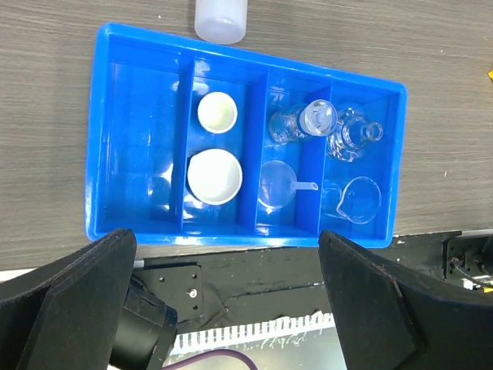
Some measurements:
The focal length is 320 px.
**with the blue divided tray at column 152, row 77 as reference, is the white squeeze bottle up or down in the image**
up

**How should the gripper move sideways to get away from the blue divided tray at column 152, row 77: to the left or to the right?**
right

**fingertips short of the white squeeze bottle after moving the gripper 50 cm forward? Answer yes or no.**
no

